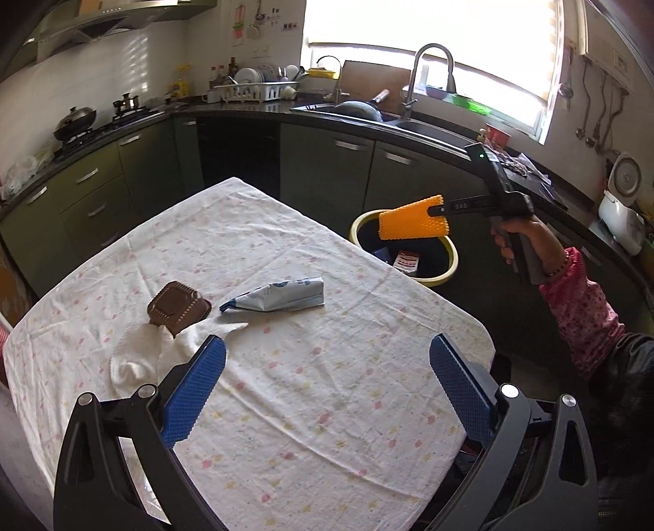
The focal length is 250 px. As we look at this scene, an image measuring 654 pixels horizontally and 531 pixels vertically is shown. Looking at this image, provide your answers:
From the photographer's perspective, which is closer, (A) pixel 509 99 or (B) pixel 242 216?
(B) pixel 242 216

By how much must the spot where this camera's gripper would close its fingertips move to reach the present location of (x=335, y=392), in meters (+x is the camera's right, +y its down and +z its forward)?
(0.011, 0.086, 0.096)

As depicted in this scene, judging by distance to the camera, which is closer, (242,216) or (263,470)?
(263,470)

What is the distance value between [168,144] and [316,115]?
104.1 centimetres

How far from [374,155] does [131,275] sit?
772 millimetres

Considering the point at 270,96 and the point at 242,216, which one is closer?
the point at 242,216

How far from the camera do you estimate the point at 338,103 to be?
3.499 feet

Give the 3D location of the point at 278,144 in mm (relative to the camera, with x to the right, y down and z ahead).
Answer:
(-192, -516, 937)

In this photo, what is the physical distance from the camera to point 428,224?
1.401 ft

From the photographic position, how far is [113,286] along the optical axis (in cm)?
28.0

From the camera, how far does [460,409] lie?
0.247ft

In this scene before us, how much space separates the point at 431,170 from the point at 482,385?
2.572ft

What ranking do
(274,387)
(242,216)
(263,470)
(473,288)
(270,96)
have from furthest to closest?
(270,96), (473,288), (242,216), (274,387), (263,470)

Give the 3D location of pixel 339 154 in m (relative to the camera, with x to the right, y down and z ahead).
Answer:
(0.054, -0.413, 0.837)

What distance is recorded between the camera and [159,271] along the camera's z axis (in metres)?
0.314

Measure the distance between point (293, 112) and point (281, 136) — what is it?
11.2cm

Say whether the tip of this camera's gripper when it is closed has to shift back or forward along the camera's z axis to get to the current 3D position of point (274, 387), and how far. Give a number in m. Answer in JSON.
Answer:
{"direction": "forward", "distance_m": 0.094}

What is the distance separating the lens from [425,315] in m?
0.305

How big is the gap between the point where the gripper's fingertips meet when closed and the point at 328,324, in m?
0.158

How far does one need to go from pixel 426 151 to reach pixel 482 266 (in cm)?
46.3

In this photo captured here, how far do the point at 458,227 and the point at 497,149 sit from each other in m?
0.472

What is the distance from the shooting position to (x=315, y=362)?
24.9 cm

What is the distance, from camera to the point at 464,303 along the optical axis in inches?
36.99

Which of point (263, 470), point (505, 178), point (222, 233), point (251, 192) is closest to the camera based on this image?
point (263, 470)

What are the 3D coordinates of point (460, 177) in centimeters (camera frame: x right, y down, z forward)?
(42.5, -28.7, 66.7)

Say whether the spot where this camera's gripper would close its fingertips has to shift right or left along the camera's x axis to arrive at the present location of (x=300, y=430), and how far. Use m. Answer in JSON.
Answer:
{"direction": "left", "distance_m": 0.022}

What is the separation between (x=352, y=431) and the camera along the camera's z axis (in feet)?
0.652
